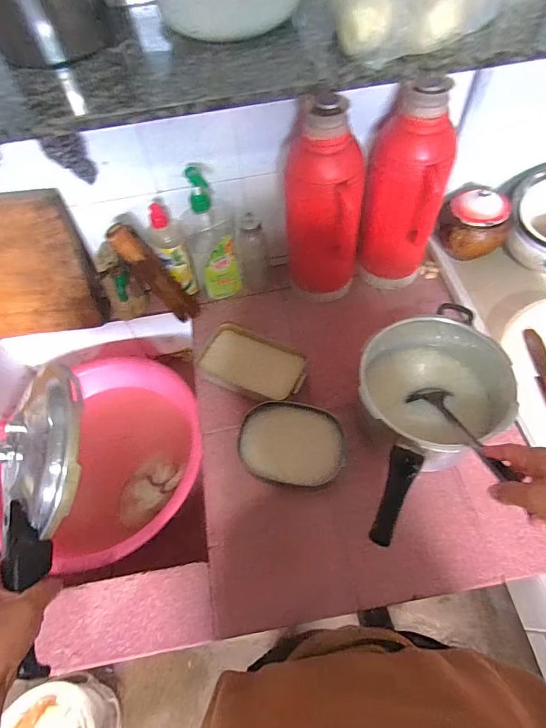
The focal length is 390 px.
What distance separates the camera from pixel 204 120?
62.8 centimetres

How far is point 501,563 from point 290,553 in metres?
0.30

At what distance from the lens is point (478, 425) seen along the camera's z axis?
23.05 inches

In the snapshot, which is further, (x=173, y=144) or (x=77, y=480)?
(x=173, y=144)

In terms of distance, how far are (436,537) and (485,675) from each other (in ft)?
0.91

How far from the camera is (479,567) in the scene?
0.55m

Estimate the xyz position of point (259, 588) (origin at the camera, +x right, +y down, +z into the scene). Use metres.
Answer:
(-0.020, 0.325, 0.563)

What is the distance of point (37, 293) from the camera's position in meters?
0.73

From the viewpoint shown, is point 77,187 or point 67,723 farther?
point 67,723

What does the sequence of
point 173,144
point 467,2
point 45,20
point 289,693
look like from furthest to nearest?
point 173,144, point 45,20, point 467,2, point 289,693

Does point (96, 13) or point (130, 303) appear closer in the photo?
point (96, 13)

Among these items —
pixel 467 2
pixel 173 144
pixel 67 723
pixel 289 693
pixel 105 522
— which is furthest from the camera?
pixel 67 723

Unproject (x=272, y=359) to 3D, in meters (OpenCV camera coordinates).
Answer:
(-0.002, -0.008, 0.715)

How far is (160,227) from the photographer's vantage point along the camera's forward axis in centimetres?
69.5

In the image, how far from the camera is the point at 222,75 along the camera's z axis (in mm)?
424

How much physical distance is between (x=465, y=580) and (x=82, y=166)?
83.6cm

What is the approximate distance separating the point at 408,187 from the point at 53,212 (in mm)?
597

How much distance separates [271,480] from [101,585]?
29.0cm

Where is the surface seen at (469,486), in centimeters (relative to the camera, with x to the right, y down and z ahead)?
(30.4, 18.9, 60.1)

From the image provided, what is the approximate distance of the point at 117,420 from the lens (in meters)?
0.79

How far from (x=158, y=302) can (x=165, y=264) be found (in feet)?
0.36

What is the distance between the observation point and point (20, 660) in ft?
1.21

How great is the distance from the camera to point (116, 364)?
0.94 m
